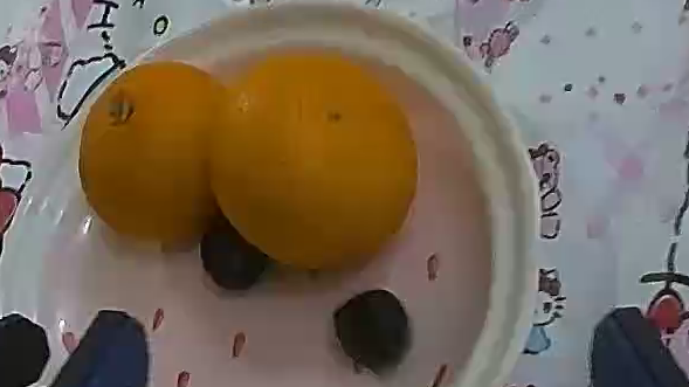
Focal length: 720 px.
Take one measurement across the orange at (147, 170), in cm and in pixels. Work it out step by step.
Real size ≈ 6.2 cm
Edges: (143, 244), (155, 62)
Size in the image = √((155 - 143)² + (244 - 62)²) = 182 px
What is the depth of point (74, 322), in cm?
24.9
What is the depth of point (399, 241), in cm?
22.4
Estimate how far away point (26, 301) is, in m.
0.24
